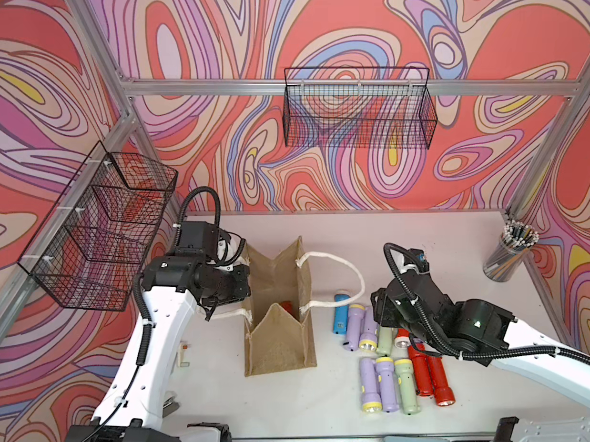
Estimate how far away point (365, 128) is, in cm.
103.0
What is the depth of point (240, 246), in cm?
67.0
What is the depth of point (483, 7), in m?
0.796
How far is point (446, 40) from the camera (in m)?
0.855
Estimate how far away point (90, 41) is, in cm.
79.8
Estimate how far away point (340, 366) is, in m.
0.889
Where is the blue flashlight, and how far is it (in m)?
(340, 322), 0.933 m
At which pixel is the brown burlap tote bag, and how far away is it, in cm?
(279, 332), 78.1 cm
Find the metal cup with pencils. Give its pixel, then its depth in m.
(516, 239), 0.919 m
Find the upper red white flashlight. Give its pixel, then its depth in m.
(400, 349), 0.904 m
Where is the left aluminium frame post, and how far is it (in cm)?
(135, 111), 94.6 cm
